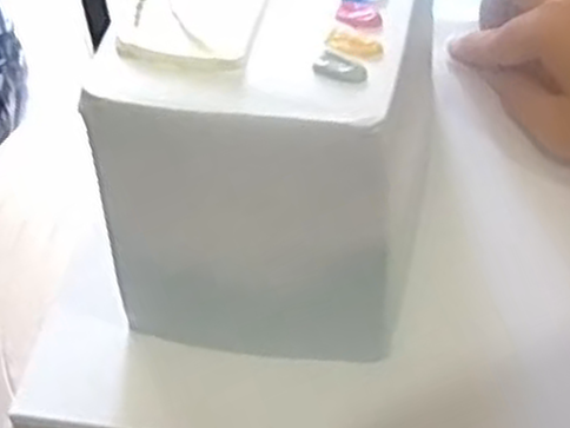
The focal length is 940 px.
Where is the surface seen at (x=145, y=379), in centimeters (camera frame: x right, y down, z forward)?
(-4.6, 5.4, 31.7)

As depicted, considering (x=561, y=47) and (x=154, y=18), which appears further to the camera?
(x=561, y=47)

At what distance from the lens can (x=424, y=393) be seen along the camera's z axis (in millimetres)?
308

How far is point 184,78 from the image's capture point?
0.244m

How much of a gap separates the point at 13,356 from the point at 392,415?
13.1cm

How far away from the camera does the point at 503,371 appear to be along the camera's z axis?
31.1cm

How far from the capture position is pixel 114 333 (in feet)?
1.072

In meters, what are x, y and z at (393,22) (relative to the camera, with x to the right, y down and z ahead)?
(0.030, -0.053, 0.258)

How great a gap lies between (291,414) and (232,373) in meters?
0.025

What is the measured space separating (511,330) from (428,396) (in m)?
0.039

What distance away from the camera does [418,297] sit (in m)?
0.327

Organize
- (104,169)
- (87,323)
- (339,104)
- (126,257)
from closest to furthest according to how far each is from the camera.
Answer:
(339,104) → (104,169) → (126,257) → (87,323)

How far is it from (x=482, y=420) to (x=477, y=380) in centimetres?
1.4

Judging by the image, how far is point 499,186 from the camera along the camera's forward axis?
1.165 feet

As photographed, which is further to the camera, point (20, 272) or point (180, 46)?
point (20, 272)

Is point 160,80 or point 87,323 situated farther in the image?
point 87,323

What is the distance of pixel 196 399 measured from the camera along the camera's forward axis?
12.31 inches

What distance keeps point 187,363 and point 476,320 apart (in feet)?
0.323

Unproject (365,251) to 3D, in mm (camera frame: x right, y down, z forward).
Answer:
(23, 11, 274)

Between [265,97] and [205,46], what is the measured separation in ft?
0.079

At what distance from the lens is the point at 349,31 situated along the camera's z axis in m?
0.254

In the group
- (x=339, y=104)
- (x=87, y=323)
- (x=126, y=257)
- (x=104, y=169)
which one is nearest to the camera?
(x=339, y=104)

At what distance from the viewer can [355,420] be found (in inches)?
11.93
